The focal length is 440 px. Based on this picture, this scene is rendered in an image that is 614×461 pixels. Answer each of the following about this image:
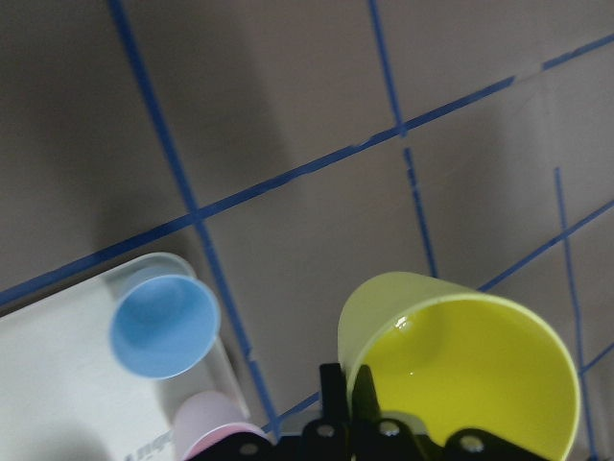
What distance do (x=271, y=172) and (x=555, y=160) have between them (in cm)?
44.7

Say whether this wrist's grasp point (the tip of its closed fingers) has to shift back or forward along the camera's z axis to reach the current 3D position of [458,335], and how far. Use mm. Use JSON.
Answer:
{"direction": "forward", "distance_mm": 45}

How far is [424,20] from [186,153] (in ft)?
1.020

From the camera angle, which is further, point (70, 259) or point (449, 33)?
point (449, 33)

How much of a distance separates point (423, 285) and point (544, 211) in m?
0.569

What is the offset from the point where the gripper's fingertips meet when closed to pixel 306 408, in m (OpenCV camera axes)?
(-0.017, 0.142, 0.337)

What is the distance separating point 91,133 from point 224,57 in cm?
13.4

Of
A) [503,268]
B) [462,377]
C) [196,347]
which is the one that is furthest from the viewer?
[503,268]

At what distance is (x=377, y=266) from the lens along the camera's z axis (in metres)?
0.518

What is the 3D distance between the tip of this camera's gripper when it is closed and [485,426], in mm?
68

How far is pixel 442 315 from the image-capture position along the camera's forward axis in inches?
8.28

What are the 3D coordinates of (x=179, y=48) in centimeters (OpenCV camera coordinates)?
(-11.4, -15.8, 38.6)

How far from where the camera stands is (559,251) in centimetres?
67.8

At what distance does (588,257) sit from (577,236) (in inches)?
2.09

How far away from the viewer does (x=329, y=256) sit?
0.486 meters

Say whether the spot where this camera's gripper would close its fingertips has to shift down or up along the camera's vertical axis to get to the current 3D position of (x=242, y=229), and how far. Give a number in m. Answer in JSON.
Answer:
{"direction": "up", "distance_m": 0.059}

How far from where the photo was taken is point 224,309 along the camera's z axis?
1.432ft

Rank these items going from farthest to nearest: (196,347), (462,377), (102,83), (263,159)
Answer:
(263,159) → (102,83) → (196,347) → (462,377)

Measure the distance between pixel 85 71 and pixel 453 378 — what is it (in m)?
0.349

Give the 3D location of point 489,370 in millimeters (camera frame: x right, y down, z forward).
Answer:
(77, 60, 190)

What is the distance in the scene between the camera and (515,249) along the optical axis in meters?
0.629

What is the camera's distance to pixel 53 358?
367 millimetres

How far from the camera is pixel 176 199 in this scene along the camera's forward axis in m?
0.401

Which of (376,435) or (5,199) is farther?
(5,199)

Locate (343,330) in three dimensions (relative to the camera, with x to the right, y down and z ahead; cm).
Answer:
(1.3, 4.1, 18.0)

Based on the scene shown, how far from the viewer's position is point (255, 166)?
1.419 ft
